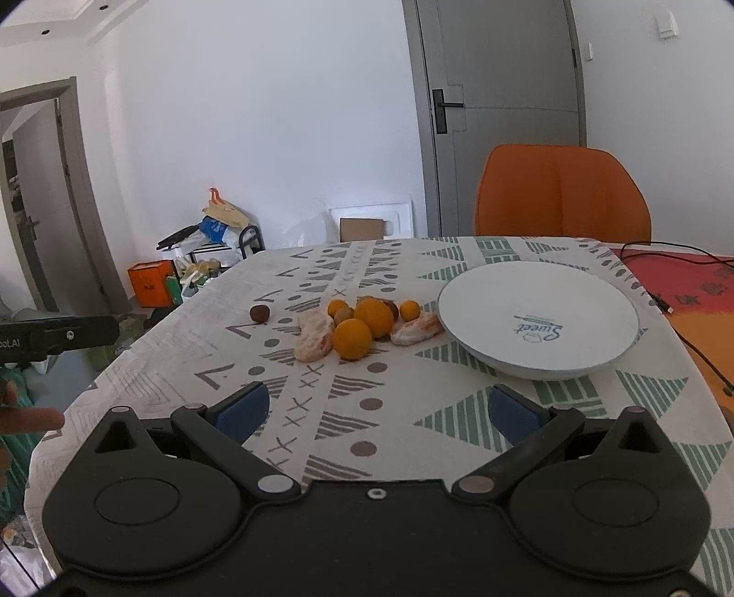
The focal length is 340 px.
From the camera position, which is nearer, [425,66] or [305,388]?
[305,388]

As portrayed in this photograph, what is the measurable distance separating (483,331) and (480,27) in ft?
5.552

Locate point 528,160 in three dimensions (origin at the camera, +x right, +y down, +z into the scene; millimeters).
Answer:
(374, -355, 737)

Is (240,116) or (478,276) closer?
(478,276)

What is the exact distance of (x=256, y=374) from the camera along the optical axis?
12.78 inches

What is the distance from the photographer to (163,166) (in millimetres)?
1855

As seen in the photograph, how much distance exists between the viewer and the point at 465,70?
1.355m

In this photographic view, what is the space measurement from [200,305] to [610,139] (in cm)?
162.5

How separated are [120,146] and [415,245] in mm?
2572

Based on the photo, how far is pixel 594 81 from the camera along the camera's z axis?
43.79 inches

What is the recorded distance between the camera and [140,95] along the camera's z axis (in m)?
1.616

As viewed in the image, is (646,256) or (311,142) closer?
(646,256)

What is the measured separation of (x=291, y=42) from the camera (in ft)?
4.605

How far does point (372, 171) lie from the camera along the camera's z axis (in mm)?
1701

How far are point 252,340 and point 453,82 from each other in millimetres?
1603

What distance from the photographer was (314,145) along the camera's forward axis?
1.682 metres

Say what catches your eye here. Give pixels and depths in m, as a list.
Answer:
- shallow white ceramic bowl (596, 294): 0.322 m

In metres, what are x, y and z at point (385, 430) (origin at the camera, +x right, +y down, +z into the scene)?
(0.006, 0.096, 0.247)
